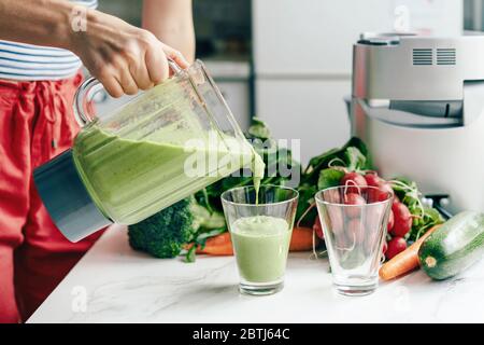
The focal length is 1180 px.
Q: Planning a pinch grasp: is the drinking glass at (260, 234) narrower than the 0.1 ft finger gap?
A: No
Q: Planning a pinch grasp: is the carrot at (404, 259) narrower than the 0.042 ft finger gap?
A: No
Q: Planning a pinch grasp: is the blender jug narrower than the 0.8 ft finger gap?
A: Yes
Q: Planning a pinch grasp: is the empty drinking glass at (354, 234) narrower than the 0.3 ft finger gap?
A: Yes
